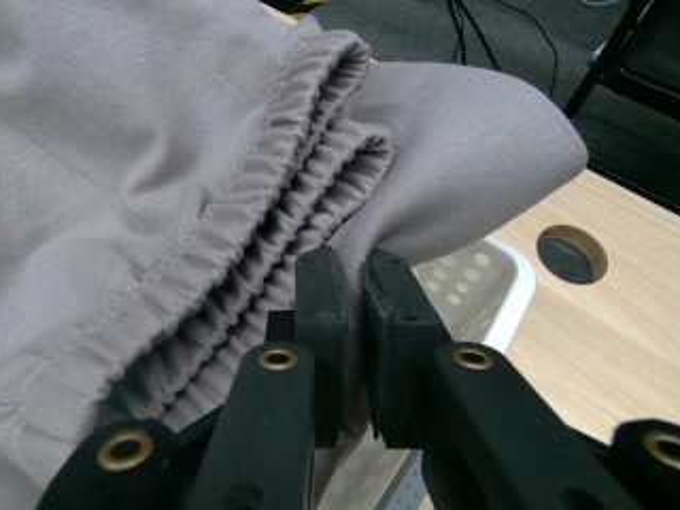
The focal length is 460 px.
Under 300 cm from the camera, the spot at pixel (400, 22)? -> yes
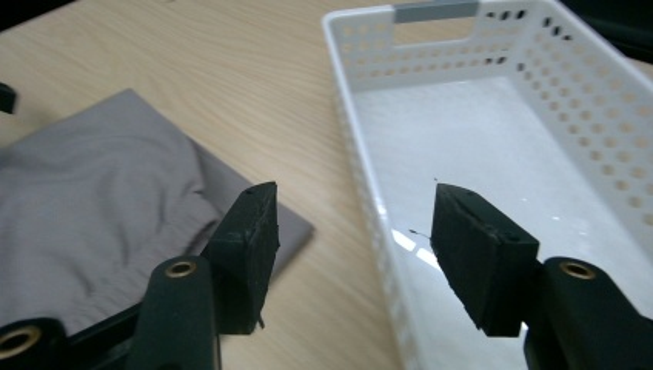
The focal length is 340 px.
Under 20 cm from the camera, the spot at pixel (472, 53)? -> no
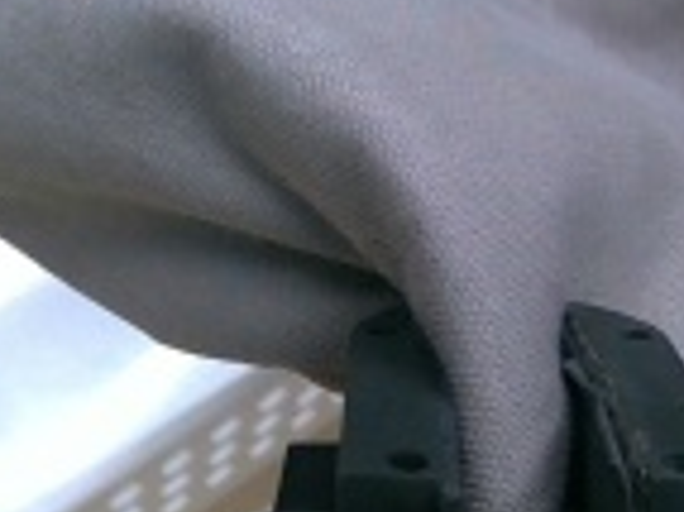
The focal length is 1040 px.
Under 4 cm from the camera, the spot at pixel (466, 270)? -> no
